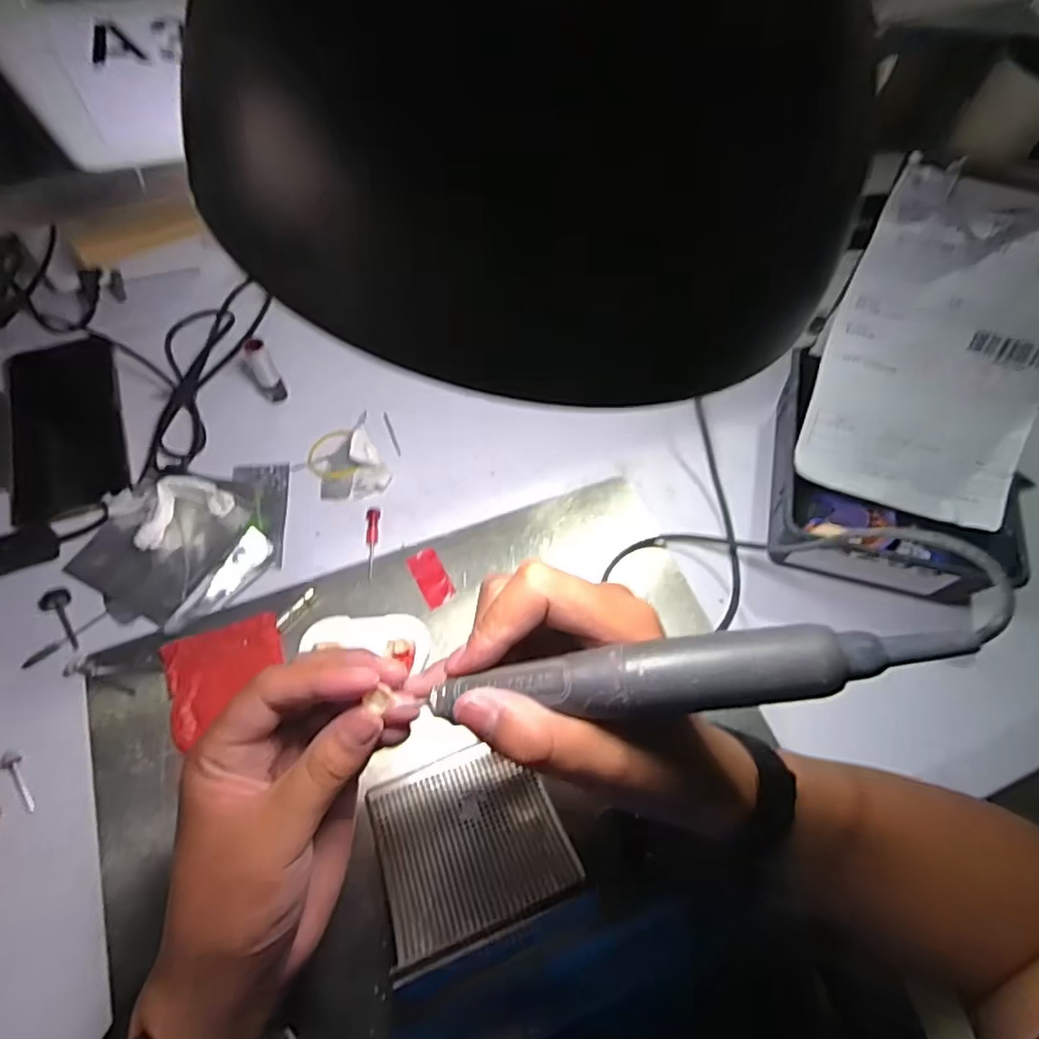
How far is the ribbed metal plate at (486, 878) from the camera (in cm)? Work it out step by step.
Edge pixels: (390, 970), (585, 878)
Physical size ≈ 12.2 cm
Size in the image = sqrt((585 - 390)^2 + (970 - 878)^2) = 216 px
Focal length ≈ 620 px
Depth = focal length * physical size / size in the image = 620 * 12.2 / 216 = 35.0 cm
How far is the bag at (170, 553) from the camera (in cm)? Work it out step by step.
Edge pixels: (249, 484), (115, 619)
Physical size ≈ 13.3 cm
Size in the image = sqrt((249 - 115)^2 + (619 - 484)^2) = 190 px
Depth = focal length * physical size / size in the image = 620 * 13.3 / 190 = 43.4 cm
